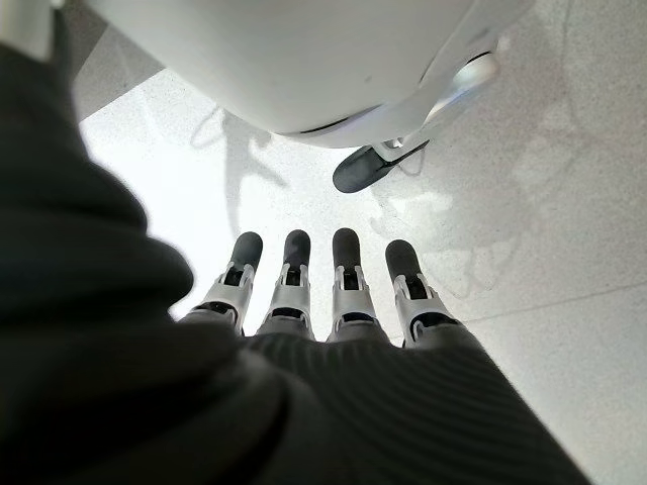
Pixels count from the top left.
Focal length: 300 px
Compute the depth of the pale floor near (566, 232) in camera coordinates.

48.6 cm, roughly.

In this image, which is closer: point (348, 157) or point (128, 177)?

Point (348, 157).

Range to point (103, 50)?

66.2 cm from the camera.

